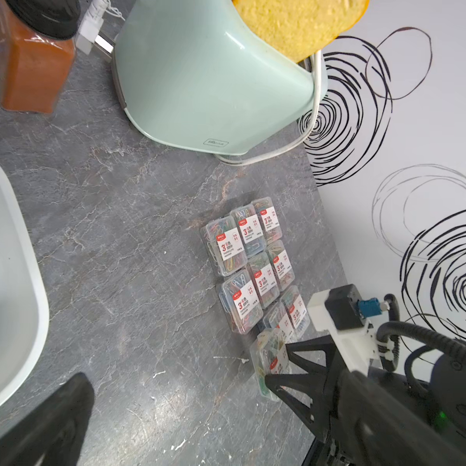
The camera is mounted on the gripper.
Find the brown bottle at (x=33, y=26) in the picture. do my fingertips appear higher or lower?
lower
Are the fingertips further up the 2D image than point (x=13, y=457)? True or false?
true
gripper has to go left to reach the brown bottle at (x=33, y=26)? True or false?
true
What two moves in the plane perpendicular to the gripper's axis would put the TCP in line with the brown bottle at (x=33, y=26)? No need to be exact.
left by 12cm, up by 13cm
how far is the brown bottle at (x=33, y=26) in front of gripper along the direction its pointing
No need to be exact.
14cm
